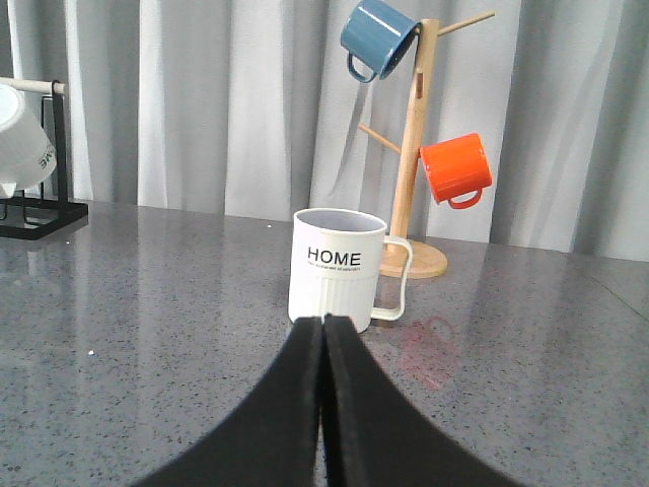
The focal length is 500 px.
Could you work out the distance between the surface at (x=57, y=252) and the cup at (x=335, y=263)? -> About 34.0 cm, straight-line.
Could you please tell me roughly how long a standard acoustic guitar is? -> A standard acoustic guitar is about one metre long.
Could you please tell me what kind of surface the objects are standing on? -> A dark grey speckled countertop
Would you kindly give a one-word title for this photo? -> Mugs
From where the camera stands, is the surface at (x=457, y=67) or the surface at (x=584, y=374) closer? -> The surface at (x=584, y=374), by the look of it.
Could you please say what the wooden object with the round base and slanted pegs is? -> It is a wooden mug tree, used for hanging mugs.
